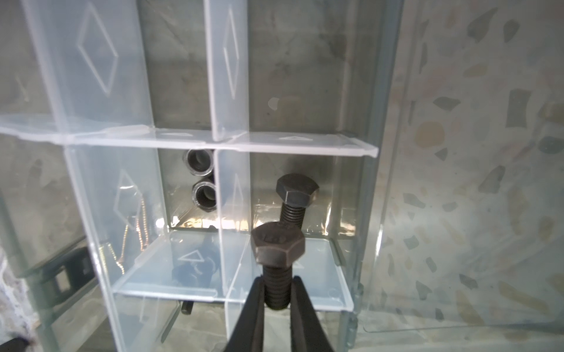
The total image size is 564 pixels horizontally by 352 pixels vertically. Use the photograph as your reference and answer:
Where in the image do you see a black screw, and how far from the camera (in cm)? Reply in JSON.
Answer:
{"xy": [278, 246], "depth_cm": 7.8}

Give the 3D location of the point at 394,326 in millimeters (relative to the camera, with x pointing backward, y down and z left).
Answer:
(-170, 122, -100)

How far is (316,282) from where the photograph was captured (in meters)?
0.112

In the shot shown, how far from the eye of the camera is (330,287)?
10.8 centimetres

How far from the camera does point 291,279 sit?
0.088 m

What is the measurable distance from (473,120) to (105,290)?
9.02 inches

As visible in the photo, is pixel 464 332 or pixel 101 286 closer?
pixel 101 286

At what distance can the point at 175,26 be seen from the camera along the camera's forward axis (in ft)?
0.390

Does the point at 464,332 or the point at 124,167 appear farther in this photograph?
the point at 464,332

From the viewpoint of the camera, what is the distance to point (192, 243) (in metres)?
0.142

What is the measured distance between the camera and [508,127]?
12.3cm

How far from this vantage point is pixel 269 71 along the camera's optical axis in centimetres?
12.3

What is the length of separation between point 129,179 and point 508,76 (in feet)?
0.747

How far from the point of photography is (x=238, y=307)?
107 mm

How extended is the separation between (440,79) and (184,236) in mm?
197

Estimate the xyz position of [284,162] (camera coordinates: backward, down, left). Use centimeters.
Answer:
(-13.8, -0.8, -0.4)

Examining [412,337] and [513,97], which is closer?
[513,97]

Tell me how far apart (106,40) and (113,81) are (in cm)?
1.7
